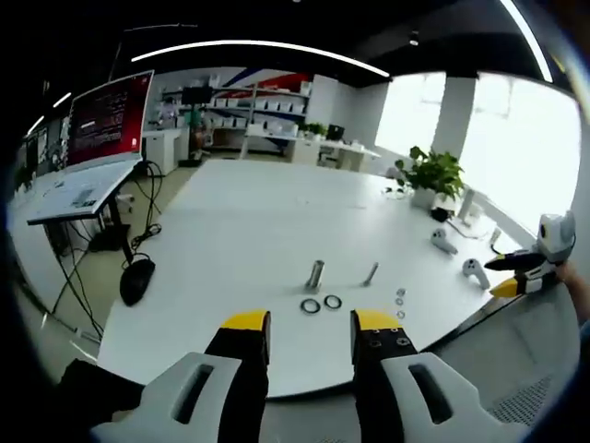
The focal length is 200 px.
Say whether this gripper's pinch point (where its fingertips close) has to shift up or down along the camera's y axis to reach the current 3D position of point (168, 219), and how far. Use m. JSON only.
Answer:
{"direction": "up", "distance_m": 0.065}

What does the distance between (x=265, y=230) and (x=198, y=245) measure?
0.183 meters

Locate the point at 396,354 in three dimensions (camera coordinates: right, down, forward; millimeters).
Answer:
(38, 55, 63)

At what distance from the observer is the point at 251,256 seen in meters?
0.416

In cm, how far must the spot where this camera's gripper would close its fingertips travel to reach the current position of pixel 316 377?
18.8

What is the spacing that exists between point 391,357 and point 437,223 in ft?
3.196

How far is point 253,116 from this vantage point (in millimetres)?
4728

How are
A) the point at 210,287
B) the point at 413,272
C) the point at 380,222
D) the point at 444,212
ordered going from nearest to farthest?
1. the point at 210,287
2. the point at 413,272
3. the point at 380,222
4. the point at 444,212

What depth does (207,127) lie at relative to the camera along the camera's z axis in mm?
4000

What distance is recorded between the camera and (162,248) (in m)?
0.361

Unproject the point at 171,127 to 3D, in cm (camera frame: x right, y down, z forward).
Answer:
(-341.1, -242.0, 358.3)

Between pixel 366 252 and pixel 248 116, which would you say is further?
pixel 248 116

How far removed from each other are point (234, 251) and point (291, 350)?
0.254m

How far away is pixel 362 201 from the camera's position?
838mm

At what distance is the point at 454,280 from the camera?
0.449 meters

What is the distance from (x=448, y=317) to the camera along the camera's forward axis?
326 millimetres

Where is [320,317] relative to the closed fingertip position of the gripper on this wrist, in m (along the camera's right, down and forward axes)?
(0.025, 0.111, 0.185)

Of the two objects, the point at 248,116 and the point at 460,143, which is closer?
the point at 460,143

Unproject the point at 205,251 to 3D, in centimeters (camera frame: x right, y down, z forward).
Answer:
(-23.0, 6.1, 39.4)

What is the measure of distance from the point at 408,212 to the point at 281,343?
83.5 centimetres

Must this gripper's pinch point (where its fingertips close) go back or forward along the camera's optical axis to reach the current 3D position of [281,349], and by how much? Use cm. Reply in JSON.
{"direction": "forward", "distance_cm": 12.2}

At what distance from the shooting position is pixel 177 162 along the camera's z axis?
3.204 metres

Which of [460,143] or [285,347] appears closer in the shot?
[285,347]

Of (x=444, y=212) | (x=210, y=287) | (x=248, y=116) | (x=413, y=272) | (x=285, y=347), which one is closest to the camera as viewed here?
(x=285, y=347)

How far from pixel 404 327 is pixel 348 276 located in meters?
0.168

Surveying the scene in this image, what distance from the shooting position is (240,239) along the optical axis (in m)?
0.457

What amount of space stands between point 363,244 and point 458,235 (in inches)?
24.60
